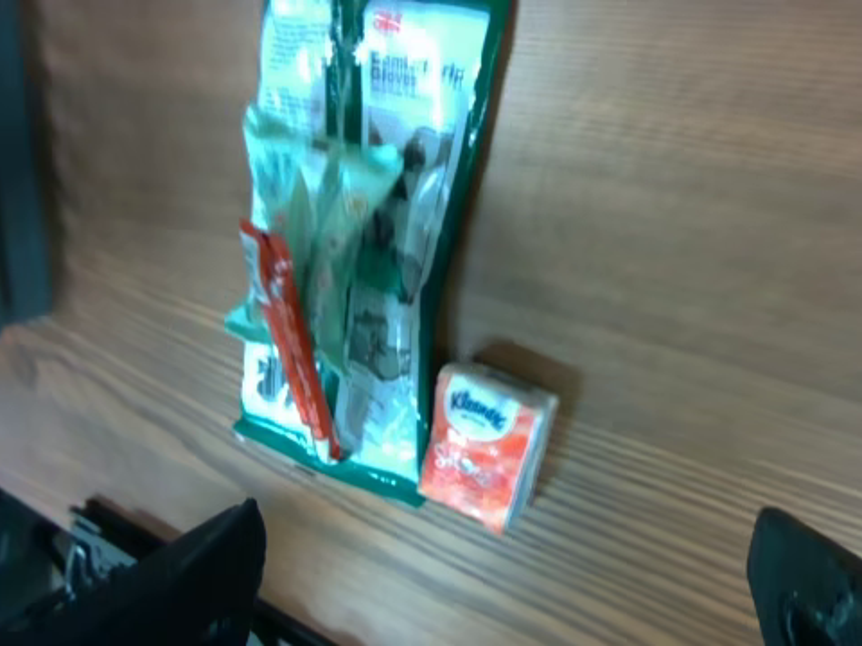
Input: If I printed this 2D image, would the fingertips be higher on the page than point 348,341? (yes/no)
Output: no
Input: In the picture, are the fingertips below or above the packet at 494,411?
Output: below
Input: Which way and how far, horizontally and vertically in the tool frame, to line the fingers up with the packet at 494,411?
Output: left: 0.6 centimetres; down: 7.6 centimetres
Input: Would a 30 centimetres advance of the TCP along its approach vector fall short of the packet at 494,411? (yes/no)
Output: no
